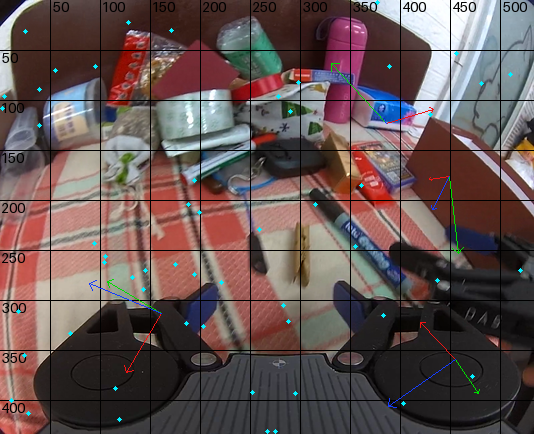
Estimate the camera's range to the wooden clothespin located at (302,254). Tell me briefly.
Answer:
0.204 metres from the camera.
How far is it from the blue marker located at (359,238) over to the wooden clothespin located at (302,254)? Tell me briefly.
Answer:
Estimated: 0.060 metres.
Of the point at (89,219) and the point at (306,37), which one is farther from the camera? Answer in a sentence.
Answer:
It would be the point at (306,37).
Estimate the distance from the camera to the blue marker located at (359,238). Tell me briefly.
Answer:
Estimated at 0.224 metres.
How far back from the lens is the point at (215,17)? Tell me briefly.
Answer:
Depth: 0.262 metres.
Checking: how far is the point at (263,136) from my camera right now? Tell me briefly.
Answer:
Depth: 0.290 metres.
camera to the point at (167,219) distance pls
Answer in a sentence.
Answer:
It's 0.207 metres away.
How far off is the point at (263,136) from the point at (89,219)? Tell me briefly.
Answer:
roughly 0.217 metres
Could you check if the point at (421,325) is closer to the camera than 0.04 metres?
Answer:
no
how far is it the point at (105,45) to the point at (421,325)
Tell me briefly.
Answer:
About 0.439 metres apart.
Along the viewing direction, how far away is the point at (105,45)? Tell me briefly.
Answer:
Estimated at 0.218 metres.
